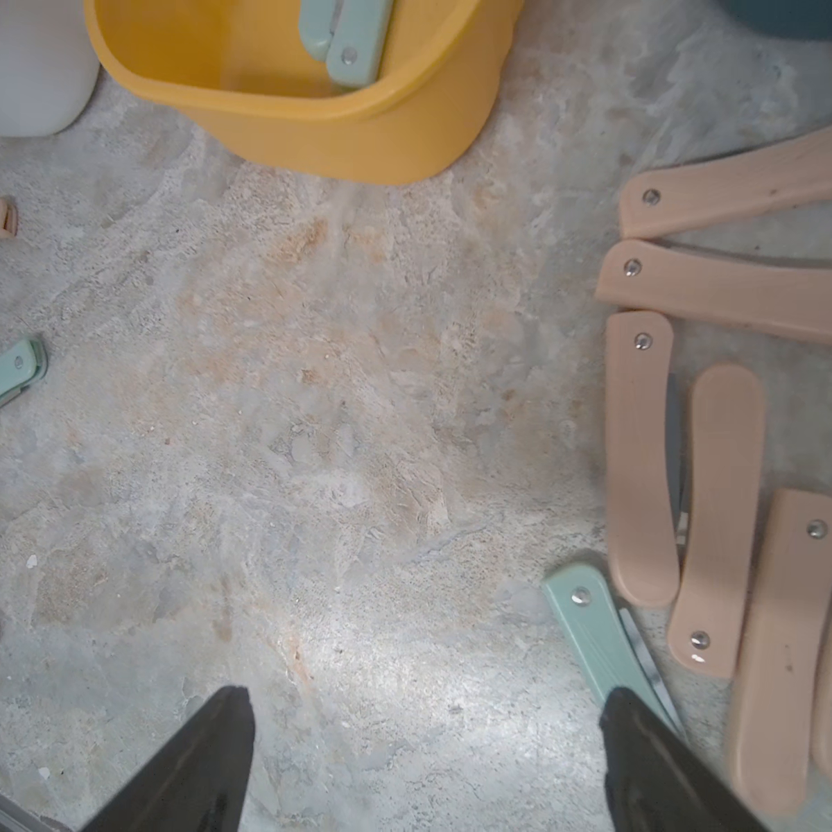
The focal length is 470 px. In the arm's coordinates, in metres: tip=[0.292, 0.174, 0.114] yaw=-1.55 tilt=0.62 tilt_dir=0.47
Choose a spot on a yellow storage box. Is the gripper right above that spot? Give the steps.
Yellow storage box: at (217, 59)
Spot straight below the gripper: (499, 591)
Offset right in the picture ~ -0.136 m
Offset up in the picture ~ 0.240 m
Picture right, in the arm's axes = (cos(yaw), sin(yaw)) = (cos(-1.55), sin(-1.55)) = (0.021, -1.000)
Picture up, in the arm's axes = (-sin(yaw), cos(yaw)) = (1.000, 0.021)
Move = offset right * picture right + offset up * picture up = -0.136 * (0.021, -1.000) + 0.240 * (1.000, 0.021) = (0.237, 0.141) m
Goal = tip + move = (0.292, 0.174) + (0.237, 0.141) = (0.529, 0.315) m
Length of the move = sqrt(0.237**2 + 0.141**2) = 0.276 m
Lined up (within 0.02 m)? 0.276 >= 0.02, so no
